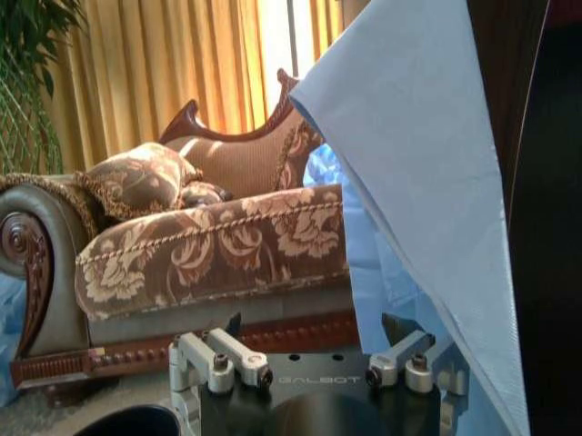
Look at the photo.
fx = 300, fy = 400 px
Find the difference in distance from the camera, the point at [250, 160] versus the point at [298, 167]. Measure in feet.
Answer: My estimate is 1 ft.
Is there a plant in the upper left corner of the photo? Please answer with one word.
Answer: Yes
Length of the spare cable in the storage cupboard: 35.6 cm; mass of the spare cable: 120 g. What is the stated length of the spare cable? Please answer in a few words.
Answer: 35.6 cm
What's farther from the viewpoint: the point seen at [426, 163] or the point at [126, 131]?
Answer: The farther one is the point at [126, 131].
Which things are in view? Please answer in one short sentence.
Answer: The photo shows an ornate sofa with a patterned cushion, yellow curtains, a green plant, light blue sheet-like material and a robotic gripper.
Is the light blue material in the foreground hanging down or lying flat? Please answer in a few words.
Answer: It is hanging down.
